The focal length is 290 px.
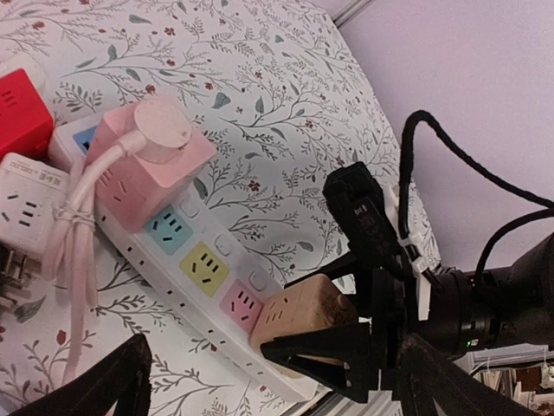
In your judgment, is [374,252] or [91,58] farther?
[91,58]

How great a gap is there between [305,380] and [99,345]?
16.6 cm

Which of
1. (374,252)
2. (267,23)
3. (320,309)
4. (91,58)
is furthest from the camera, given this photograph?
(267,23)

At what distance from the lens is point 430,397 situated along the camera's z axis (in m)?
0.074

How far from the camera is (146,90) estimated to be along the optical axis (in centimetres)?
28.3

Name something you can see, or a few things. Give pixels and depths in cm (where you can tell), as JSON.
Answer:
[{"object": "pink cube plug", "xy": [138, 189], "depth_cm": 15.8}, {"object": "white cube", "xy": [26, 208], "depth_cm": 14.0}, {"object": "red cube", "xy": [22, 108]}, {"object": "pink socket", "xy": [241, 305], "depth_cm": 21.7}]

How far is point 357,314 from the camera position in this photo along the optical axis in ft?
0.697

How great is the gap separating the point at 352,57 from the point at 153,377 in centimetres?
73.9

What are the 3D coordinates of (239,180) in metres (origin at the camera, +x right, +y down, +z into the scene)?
(-0.038, -0.026, 0.321)

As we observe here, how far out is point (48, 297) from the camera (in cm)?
17.1

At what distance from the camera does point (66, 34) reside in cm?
23.6

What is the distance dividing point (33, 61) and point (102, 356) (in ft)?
0.942

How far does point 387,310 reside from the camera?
15.3 cm

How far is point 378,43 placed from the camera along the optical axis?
0.675 m

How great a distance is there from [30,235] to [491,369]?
92.3 cm

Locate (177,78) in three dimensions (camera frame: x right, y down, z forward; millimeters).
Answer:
(-113, -147, 314)

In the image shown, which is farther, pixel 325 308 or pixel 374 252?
pixel 325 308

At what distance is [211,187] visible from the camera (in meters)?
0.297
